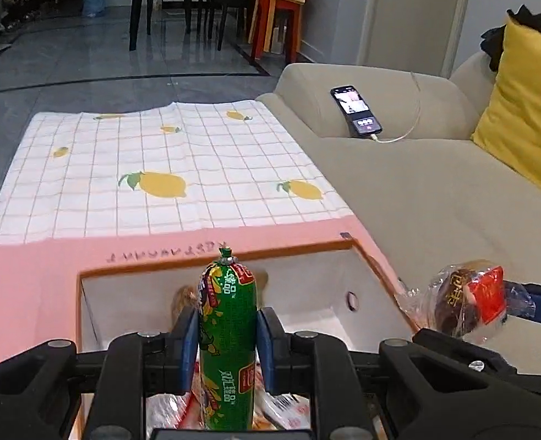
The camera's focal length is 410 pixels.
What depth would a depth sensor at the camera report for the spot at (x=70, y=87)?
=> 2.11 meters.
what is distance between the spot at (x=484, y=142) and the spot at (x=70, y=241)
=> 1.03 meters.
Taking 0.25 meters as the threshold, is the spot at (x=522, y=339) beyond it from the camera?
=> Yes.
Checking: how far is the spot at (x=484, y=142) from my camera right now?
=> 1.01 meters.
